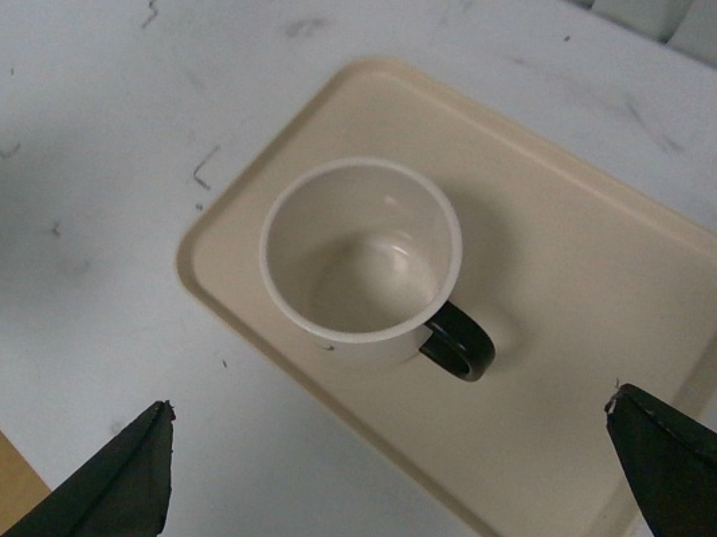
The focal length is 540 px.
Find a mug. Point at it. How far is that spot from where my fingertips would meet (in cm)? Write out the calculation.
Where the fingertips would meet: at (367, 404), depth ~ 10.0 cm
Mug: at (361, 236), depth ~ 33.3 cm
Ahead = object depth - fingertip depth = 33.3 - 10.0 = 23.3 cm
Right of the fingertips ~ 1.5 cm
Down from the fingertips ~ -5.2 cm
Straight-line distance = sqrt(ahead**2 + right**2 + down**2) = sqrt(23.3**2 + 1.5**2 + (-5.2)**2) = 23.9 cm
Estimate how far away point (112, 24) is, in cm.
45.2
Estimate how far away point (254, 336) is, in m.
0.335
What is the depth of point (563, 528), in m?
0.281
